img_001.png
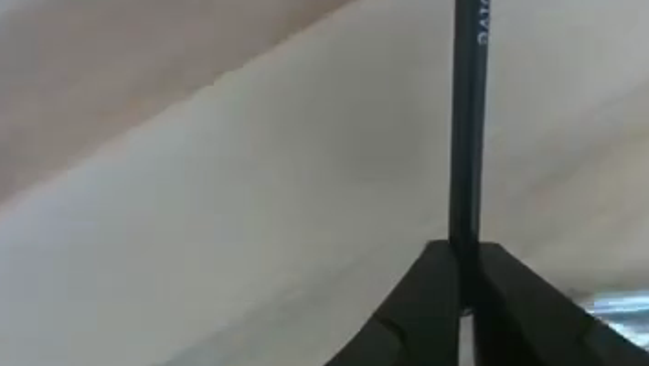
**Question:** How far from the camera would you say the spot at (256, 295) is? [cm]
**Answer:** Approx. 12.8 centimeters

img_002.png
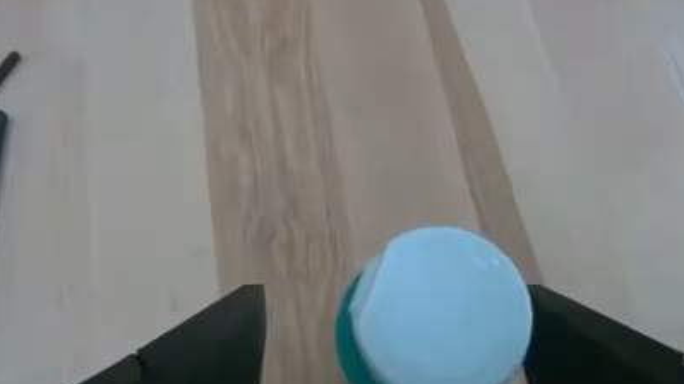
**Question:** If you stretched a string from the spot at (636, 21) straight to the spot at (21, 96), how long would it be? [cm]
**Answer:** Approx. 24.2 centimeters

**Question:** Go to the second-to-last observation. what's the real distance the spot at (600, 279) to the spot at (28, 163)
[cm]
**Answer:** Approx. 12.1 centimeters

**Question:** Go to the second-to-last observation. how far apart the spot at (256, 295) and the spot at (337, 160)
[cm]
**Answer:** Approx. 3.3 centimeters

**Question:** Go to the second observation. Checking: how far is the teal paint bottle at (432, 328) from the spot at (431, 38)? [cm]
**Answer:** Approx. 16.2 centimeters

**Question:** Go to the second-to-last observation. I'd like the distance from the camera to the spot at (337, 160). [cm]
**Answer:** Approx. 12.0 centimeters

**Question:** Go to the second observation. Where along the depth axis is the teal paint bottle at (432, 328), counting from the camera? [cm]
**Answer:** Approx. 8.1 centimeters

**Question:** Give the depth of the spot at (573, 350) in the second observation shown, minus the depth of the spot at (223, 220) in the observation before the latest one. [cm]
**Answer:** -4.0 centimeters

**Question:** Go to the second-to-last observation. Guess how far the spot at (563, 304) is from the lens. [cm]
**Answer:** Approx. 7.6 centimeters

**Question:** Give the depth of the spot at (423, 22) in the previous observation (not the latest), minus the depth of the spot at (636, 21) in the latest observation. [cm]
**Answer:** -10.9 centimeters

